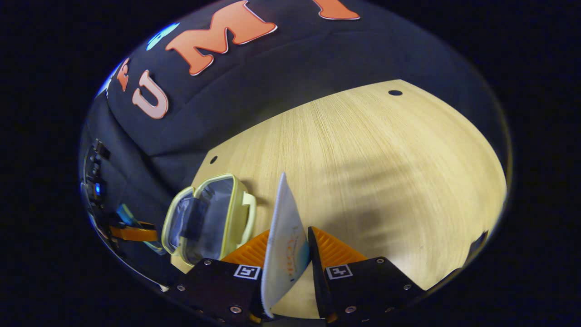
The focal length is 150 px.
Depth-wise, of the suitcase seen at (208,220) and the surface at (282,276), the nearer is the surface at (282,276).
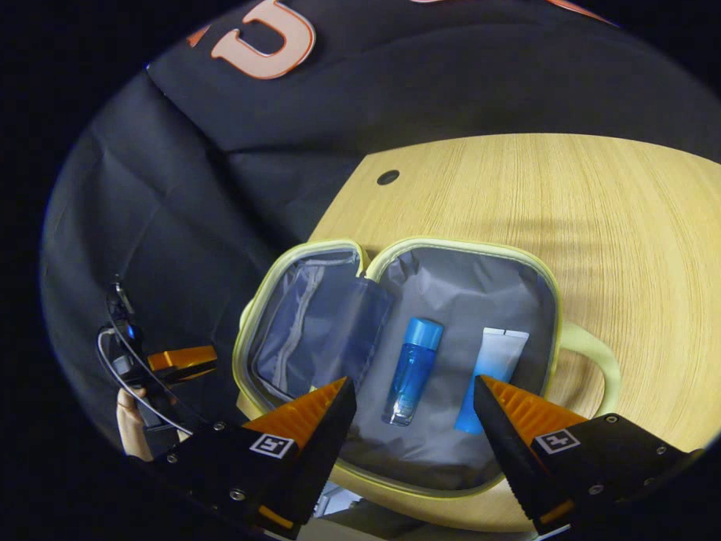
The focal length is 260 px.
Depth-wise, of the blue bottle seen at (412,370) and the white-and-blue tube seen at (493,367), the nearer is the white-and-blue tube.
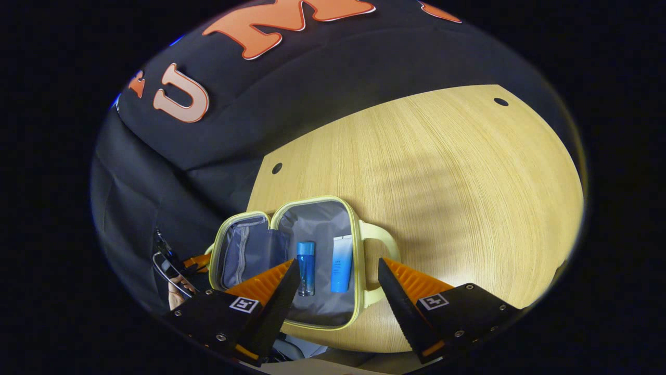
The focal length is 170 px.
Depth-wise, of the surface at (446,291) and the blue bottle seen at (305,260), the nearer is the surface at (446,291).
